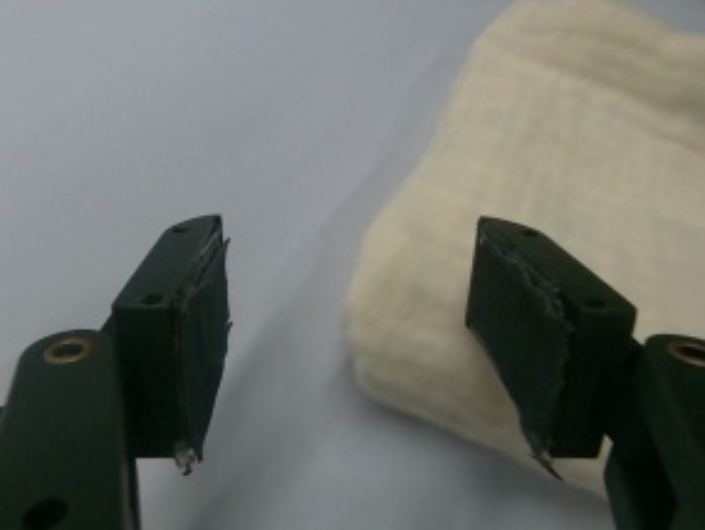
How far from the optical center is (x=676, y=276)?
0.128 m

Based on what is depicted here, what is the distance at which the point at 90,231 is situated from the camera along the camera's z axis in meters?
0.143

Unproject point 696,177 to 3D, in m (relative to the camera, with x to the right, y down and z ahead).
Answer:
(0.095, -0.024, 0.155)

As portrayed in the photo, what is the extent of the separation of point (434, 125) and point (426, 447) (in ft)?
0.342

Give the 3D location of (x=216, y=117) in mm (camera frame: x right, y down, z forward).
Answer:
(-44, -47, 170)

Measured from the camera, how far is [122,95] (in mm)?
170

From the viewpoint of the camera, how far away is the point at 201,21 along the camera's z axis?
0.192 meters

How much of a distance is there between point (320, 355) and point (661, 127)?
0.120 meters

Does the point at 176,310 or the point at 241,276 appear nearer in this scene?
the point at 176,310

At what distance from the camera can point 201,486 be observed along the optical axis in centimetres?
11.6

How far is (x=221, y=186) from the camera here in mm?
156

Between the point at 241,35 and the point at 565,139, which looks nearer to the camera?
the point at 565,139

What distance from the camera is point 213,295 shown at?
0.093 meters

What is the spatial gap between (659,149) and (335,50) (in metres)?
0.109

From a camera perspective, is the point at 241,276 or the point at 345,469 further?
the point at 241,276

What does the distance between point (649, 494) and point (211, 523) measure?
0.085 m

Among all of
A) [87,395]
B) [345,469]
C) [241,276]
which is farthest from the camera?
[241,276]

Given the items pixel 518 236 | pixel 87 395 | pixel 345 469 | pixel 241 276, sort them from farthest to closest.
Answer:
1. pixel 241 276
2. pixel 345 469
3. pixel 518 236
4. pixel 87 395

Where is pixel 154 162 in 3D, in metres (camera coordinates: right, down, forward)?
(-0.060, -0.031, 0.158)

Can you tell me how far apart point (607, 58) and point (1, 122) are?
0.600ft

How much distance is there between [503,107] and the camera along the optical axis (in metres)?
0.152

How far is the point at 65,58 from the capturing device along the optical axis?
6.89 inches

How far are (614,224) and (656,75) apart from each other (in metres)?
0.056
